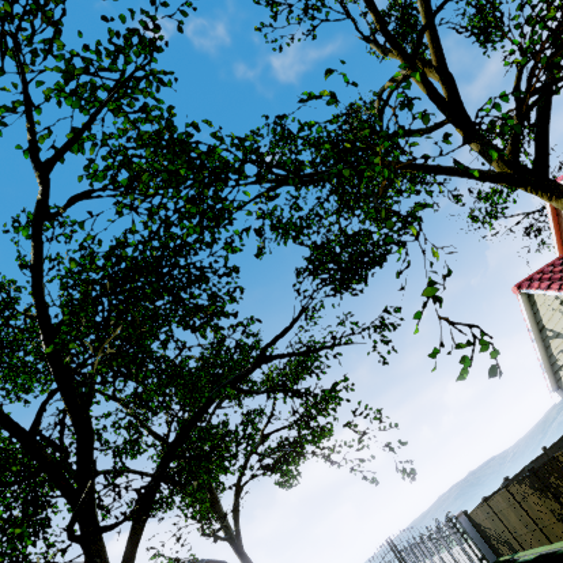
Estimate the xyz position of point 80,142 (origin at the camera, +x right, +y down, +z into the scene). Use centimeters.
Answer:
(-345, -244, 781)

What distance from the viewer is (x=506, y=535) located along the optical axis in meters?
18.2

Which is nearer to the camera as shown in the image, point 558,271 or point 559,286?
point 559,286

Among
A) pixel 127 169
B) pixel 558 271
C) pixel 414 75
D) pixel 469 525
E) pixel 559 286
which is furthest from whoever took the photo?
pixel 469 525

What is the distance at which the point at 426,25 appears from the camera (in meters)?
11.2

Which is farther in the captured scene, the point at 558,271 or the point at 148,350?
the point at 558,271

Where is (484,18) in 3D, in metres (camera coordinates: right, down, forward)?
(6.86, -8.86, 13.97)

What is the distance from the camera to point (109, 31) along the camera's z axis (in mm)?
5135

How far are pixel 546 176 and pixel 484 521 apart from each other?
1705cm

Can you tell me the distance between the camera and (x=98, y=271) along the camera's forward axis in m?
5.27

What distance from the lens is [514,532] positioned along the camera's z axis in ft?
57.0

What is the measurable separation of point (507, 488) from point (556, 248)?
1043 centimetres

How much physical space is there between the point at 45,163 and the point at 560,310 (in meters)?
15.1

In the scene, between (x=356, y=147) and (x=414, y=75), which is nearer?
(x=414, y=75)

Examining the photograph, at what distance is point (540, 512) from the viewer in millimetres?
14675

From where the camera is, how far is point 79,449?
703 centimetres

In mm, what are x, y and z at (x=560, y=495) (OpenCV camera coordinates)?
(8736, 6644, 13054)

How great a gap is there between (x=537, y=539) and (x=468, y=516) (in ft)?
19.3

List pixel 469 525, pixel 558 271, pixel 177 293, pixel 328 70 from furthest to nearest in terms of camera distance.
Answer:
pixel 469 525 > pixel 558 271 > pixel 177 293 > pixel 328 70

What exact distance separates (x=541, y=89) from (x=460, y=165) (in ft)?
18.7

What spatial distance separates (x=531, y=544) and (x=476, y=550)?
608cm

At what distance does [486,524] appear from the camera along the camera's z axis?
64.8 feet

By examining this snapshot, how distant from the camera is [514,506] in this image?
16.3 metres
